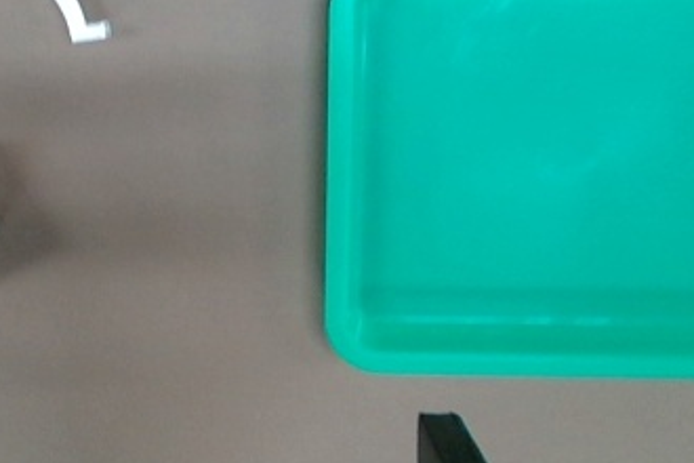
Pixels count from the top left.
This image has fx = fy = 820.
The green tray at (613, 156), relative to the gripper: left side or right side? right
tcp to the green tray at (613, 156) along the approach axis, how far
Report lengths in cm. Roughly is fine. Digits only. 34
